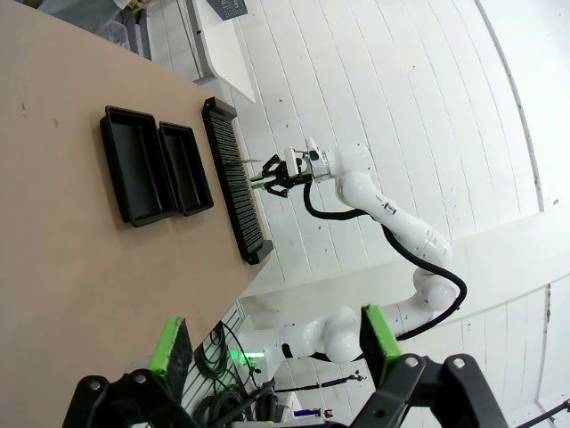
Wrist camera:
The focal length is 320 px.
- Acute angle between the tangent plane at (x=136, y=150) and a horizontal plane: 2 deg
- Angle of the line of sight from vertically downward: 79 deg
